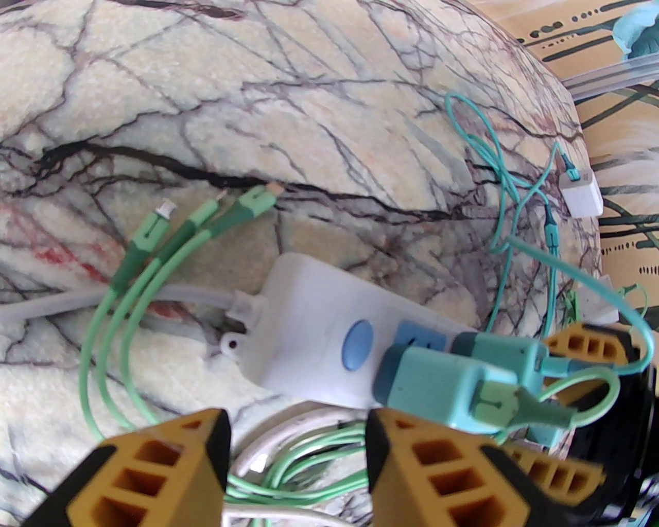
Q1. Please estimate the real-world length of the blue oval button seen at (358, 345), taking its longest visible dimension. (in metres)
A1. 0.019

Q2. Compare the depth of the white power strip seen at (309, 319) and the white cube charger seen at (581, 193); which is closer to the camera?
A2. white power strip

